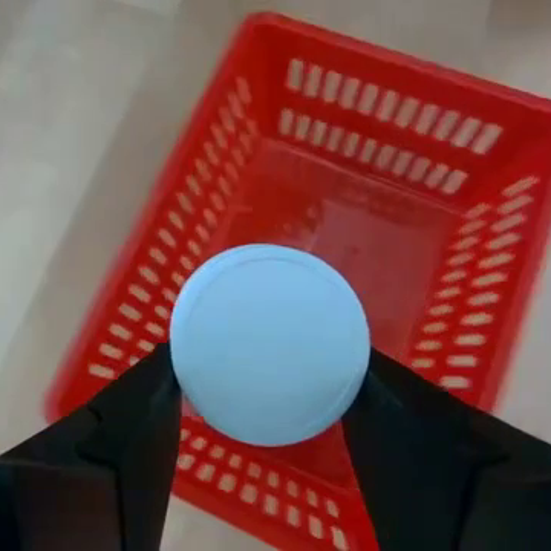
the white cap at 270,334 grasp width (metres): 0.03
